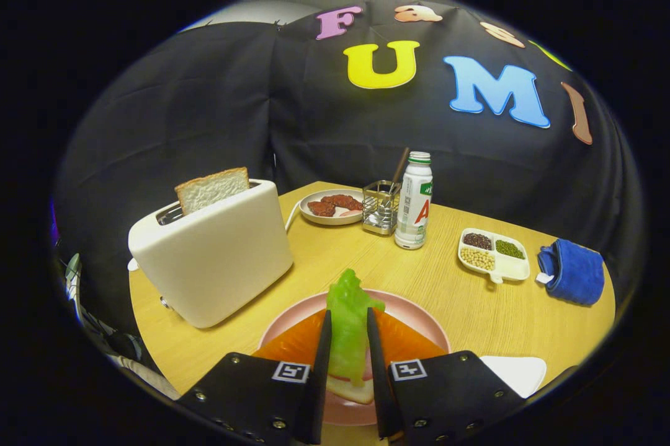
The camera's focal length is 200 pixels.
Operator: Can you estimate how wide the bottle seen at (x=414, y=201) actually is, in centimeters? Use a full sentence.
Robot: To grasp the bottle seen at (x=414, y=201), the gripper must open about 5.5 centimeters.
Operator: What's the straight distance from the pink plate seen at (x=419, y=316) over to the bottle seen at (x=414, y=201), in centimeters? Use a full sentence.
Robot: The Euclidean distance from the pink plate seen at (x=419, y=316) to the bottle seen at (x=414, y=201) measures 21.6 centimeters.
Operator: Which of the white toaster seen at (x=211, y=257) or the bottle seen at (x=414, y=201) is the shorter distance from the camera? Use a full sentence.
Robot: Looking at the white toaster seen at (x=211, y=257) and the bottle seen at (x=414, y=201), what sits nearer the lens is the white toaster.
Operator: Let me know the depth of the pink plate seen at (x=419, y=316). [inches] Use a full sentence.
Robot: The camera is separated from the pink plate seen at (x=419, y=316) by 8.9 inches.
